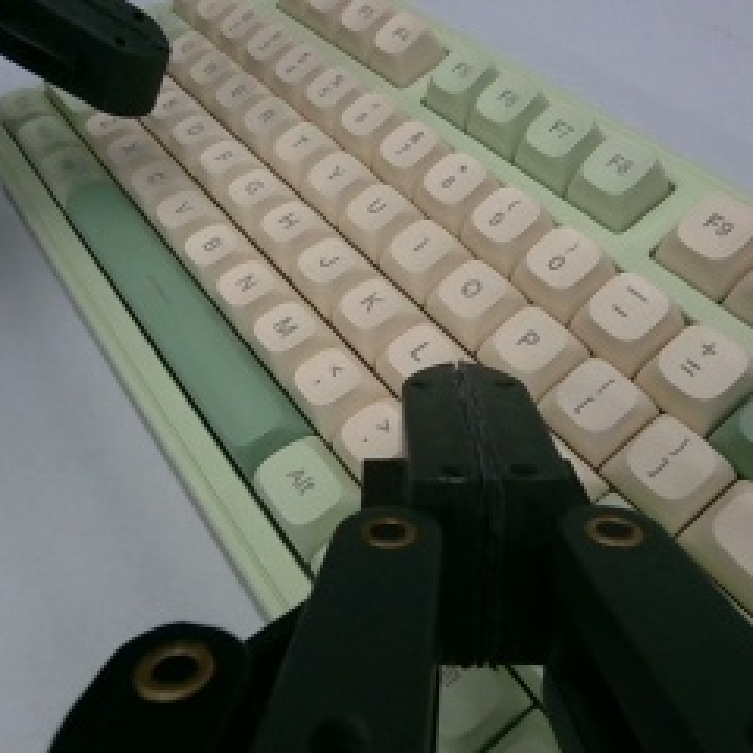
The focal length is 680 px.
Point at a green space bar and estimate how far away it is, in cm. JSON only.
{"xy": [240, 400], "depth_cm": 15.5}
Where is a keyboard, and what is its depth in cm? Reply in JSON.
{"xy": [371, 211], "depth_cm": 17.5}
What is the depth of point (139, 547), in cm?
17.0
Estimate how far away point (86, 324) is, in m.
0.194
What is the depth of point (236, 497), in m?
0.147
